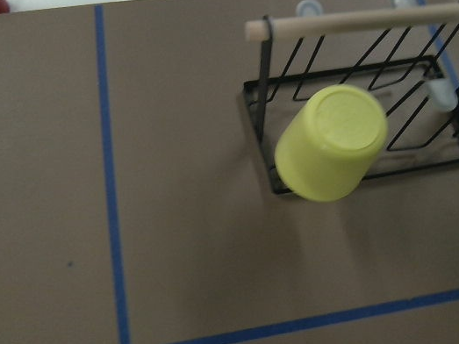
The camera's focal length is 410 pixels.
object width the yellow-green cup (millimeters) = 64
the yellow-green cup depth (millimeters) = 268
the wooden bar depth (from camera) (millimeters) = 281
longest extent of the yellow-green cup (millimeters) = 97
